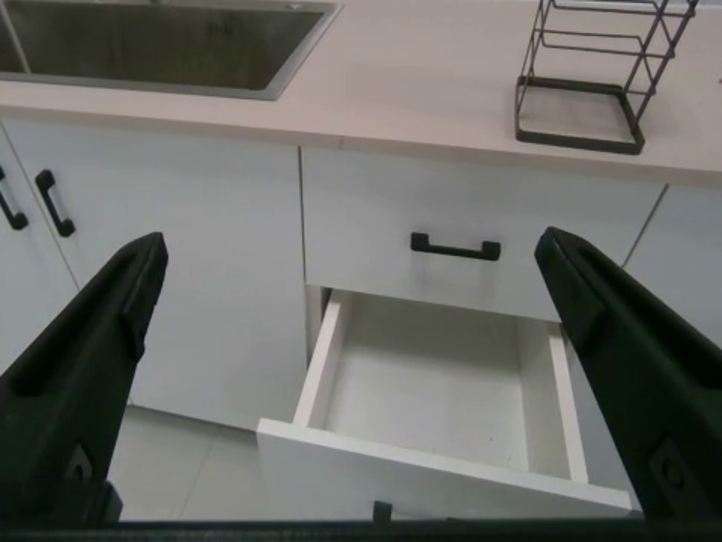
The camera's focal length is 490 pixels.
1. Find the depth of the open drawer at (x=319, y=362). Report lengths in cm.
63.4
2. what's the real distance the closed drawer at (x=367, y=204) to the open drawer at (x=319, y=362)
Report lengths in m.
0.212
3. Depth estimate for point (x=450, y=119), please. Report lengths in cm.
54.7
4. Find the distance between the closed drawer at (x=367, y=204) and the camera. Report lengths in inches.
22.7
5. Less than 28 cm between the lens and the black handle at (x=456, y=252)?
no
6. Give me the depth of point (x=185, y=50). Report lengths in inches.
36.0
